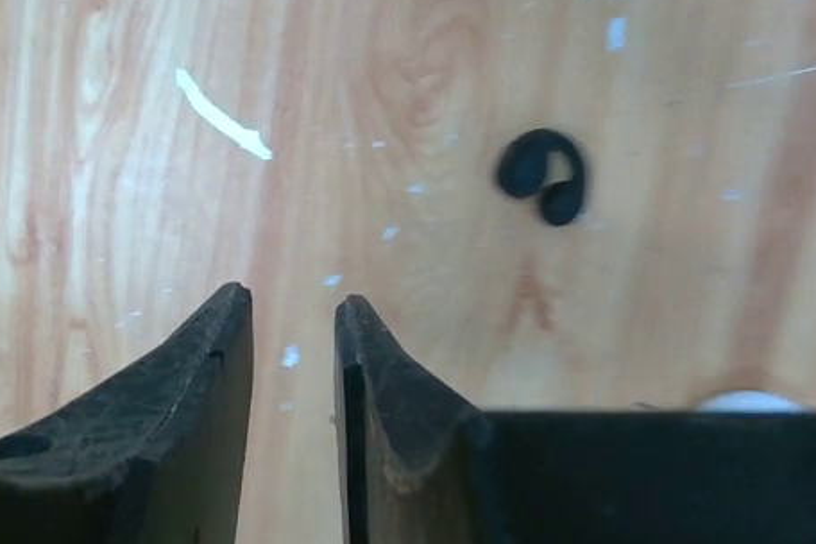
The physical width of the black earbud comes out to 2 cm.
